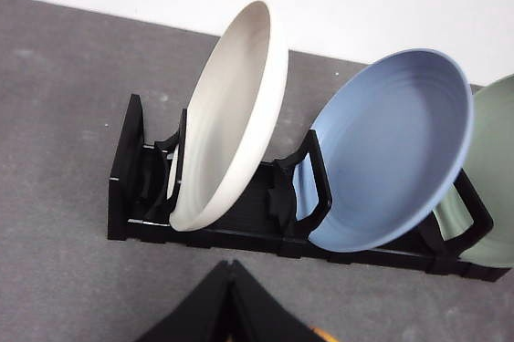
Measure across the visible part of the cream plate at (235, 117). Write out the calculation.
Real size: about 17.6 cm
Opposite edges: (187, 231), (273, 7)
Apparent size = sqrt((273 - 187)^2 + (231 - 7)^2) = 240 px
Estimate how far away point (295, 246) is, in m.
0.397
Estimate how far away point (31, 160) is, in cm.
42.9
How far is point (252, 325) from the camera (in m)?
0.089
